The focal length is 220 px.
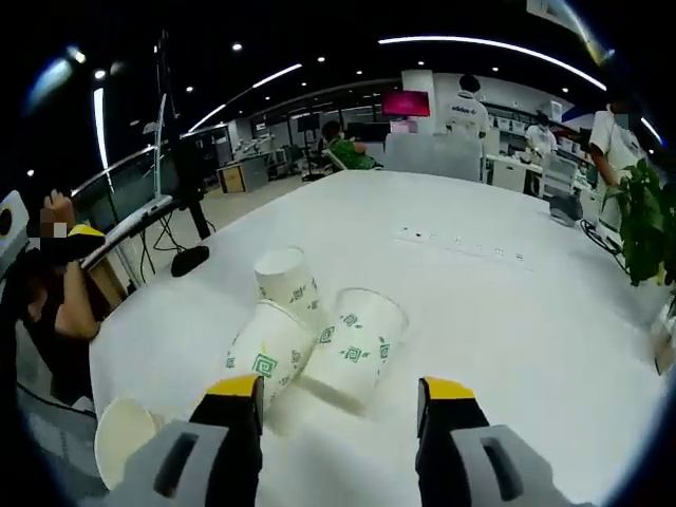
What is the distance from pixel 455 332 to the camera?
21.5 cm

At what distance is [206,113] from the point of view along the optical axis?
148.05 inches

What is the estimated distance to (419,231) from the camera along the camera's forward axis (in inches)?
16.30

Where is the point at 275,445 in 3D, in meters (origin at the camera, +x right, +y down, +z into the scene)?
(-0.053, 0.146, 0.139)

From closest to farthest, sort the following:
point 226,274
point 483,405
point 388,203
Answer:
point 483,405 → point 226,274 → point 388,203

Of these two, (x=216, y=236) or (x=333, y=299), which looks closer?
(x=333, y=299)

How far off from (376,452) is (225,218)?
3429mm

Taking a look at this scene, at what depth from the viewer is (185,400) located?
16.8 cm

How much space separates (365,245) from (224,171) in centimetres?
512.5

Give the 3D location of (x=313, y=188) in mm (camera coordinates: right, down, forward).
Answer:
(-96, -311, 789)

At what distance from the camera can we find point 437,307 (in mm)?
249

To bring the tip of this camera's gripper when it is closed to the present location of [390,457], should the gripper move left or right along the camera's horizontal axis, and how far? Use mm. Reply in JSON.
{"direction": "right", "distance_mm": 28}

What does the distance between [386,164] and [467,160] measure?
0.386m

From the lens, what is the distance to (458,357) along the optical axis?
0.189 meters

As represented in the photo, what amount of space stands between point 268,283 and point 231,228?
0.450 m

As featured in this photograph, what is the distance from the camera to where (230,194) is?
4372 mm

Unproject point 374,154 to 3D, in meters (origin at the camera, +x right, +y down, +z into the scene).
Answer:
(0.673, -2.212, 3.756)

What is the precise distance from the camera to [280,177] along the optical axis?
468.5 centimetres

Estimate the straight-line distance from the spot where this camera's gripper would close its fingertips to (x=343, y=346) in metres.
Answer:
0.027

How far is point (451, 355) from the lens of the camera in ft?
0.631

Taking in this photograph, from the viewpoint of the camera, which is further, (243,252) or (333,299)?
(243,252)

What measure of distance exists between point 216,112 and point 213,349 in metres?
6.177

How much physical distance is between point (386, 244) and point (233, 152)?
5.372 m

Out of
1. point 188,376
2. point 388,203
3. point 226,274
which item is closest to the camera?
point 188,376

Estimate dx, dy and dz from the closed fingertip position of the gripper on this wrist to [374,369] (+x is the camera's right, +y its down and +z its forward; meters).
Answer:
(0.015, 0.017, 0.026)

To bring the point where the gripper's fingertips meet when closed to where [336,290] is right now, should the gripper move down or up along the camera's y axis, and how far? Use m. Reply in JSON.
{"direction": "up", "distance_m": 0.029}

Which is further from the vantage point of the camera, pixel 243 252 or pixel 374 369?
pixel 243 252
